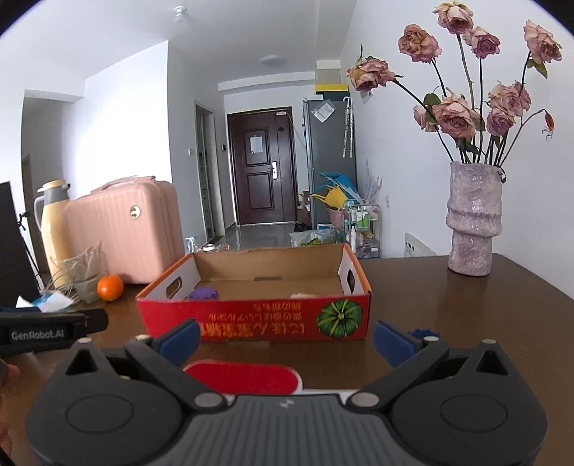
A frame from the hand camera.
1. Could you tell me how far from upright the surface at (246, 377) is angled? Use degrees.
Around 87 degrees
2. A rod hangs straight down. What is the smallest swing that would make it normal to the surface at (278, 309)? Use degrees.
Around 86 degrees
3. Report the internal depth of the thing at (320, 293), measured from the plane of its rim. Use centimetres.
Around 6.8 centimetres
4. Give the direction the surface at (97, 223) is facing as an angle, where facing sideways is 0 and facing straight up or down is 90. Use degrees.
Around 2 degrees
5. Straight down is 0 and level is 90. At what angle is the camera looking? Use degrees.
Around 77 degrees
